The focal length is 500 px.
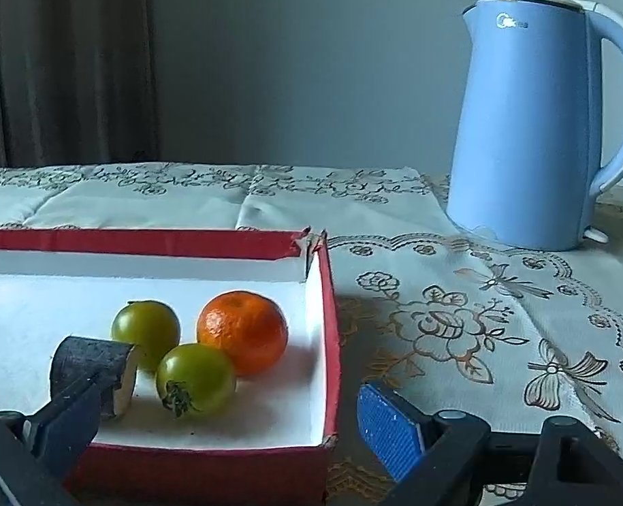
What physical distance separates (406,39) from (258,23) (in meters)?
0.36

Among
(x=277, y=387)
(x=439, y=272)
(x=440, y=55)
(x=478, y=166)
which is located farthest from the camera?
(x=440, y=55)

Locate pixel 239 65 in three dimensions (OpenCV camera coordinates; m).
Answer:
(-0.166, -0.463, 1.190)

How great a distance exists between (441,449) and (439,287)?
280 mm

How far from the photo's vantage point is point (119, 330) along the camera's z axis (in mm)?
235

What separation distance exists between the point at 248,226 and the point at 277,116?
821 mm

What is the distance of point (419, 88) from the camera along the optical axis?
3.536 ft

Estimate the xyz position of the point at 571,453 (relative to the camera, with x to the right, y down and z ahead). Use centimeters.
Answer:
(5.1, 3.7, 8.3)

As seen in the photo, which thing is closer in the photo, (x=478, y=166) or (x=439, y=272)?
(x=439, y=272)

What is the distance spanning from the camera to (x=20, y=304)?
28.6 centimetres

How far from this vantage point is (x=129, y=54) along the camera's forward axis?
1232mm

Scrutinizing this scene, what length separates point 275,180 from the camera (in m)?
0.59

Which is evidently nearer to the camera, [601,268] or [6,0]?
[601,268]

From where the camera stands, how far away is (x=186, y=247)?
0.33 metres

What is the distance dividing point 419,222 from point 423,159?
2.280 feet

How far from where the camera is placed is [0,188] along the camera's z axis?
20.91 inches

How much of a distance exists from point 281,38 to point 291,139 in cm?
24.6

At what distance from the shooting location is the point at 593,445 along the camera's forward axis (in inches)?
3.19

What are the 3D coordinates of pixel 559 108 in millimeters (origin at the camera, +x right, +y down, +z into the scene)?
(224, -126, 403)

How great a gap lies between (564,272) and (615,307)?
0.06 metres

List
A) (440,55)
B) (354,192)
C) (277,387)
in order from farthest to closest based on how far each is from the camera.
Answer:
(440,55)
(354,192)
(277,387)

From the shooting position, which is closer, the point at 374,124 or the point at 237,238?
the point at 237,238

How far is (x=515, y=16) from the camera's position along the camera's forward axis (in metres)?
0.39
